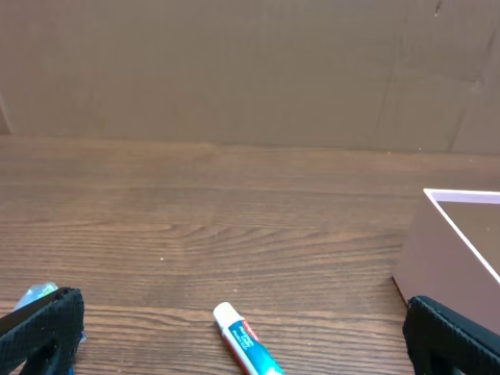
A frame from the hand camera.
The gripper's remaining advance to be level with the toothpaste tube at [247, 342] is 10.0 cm.
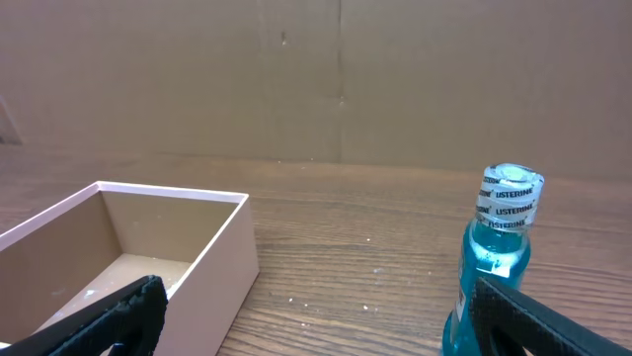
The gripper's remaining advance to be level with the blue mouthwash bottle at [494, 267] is 7.5 cm.
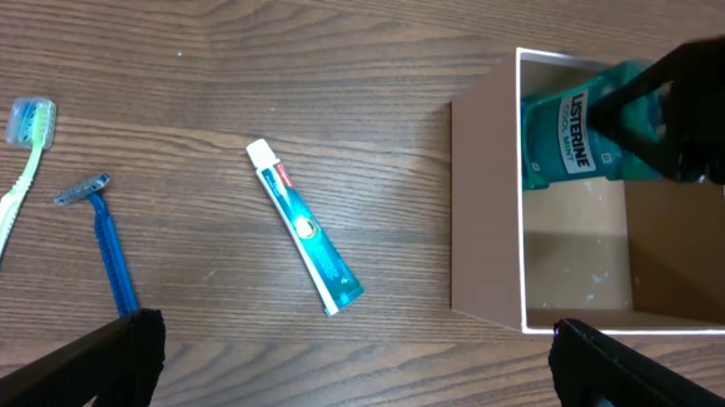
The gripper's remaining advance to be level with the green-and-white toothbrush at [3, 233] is 16.3 cm.
